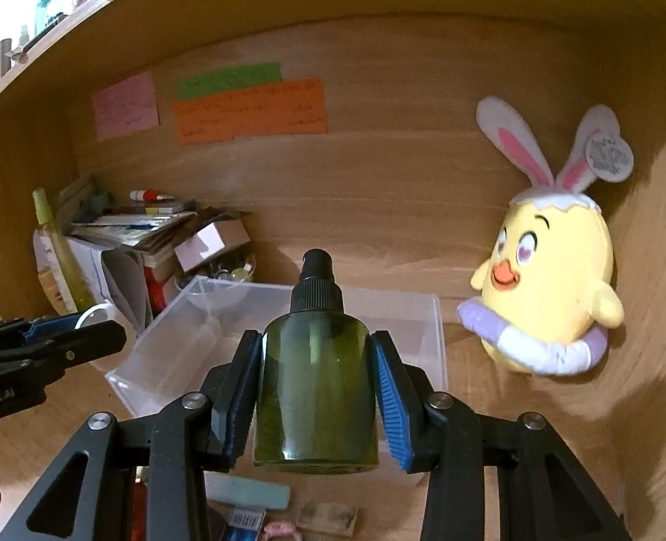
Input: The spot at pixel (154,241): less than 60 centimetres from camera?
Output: yep
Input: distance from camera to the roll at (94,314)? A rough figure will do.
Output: roughly 16 centimetres
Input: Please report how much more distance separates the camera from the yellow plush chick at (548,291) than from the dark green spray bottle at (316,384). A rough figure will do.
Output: roughly 13 centimetres
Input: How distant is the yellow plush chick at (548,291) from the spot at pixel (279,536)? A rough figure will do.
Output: roughly 28 centimetres
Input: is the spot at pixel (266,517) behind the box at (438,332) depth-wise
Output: nope
